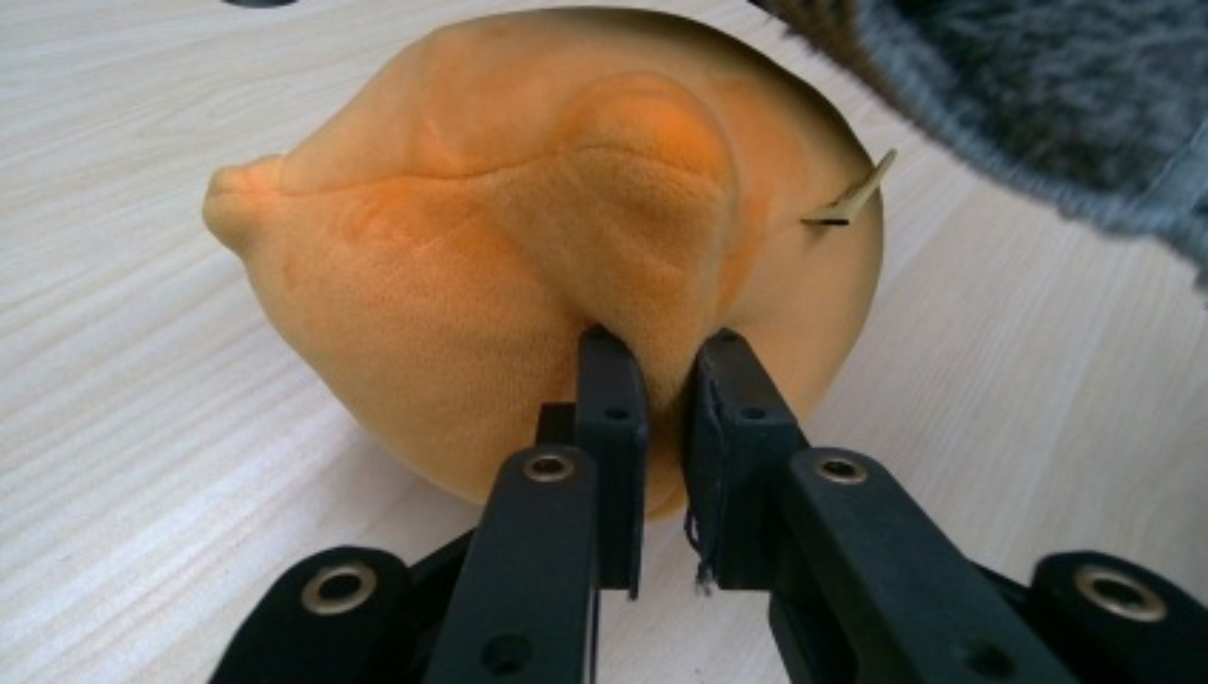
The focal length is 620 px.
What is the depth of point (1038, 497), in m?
0.211
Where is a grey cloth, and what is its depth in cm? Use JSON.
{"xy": [1055, 86], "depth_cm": 8.7}
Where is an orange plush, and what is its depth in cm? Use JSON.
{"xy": [576, 169], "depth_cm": 8.5}
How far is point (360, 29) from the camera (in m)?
0.306
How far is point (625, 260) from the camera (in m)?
0.089
